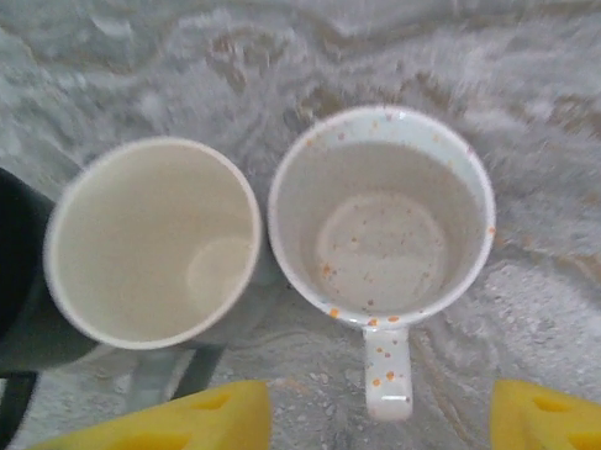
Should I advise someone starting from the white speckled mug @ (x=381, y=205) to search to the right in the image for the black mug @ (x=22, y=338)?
no
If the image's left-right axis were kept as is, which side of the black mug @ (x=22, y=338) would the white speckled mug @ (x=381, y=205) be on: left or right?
right
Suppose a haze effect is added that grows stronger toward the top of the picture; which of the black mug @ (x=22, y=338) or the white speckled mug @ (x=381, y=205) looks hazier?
the white speckled mug
